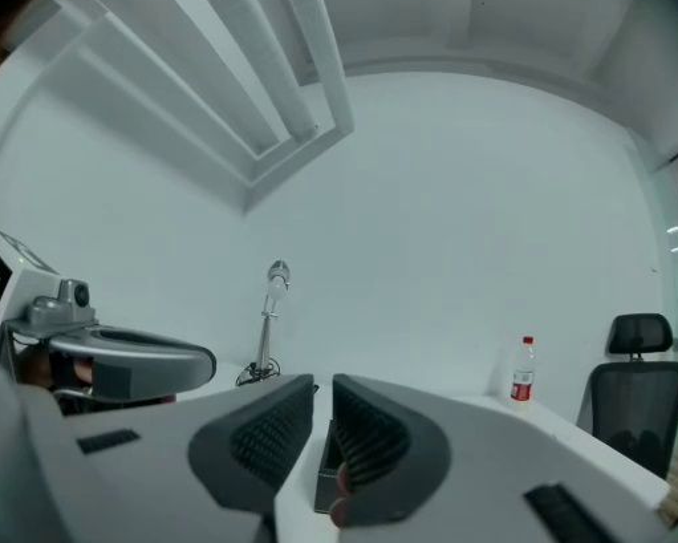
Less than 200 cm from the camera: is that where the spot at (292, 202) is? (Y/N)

Y

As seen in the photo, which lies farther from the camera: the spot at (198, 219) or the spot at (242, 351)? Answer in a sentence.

Of the spot at (198, 219) and the spot at (242, 351), the more remote from the camera is the spot at (242, 351).

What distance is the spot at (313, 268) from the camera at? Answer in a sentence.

The z-distance from the camera to the spot at (313, 268) is 77.1 cm.

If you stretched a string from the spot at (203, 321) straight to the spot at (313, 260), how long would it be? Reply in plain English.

Straight-line distance, the spot at (203, 321) to the spot at (313, 260): 50.3 cm.

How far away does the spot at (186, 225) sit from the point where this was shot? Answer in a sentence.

From the lens, the spot at (186, 225) is about 59.9 cm away.

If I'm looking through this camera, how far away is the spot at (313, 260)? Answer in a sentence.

In camera coordinates, the spot at (313, 260) has a depth of 77.7 cm.

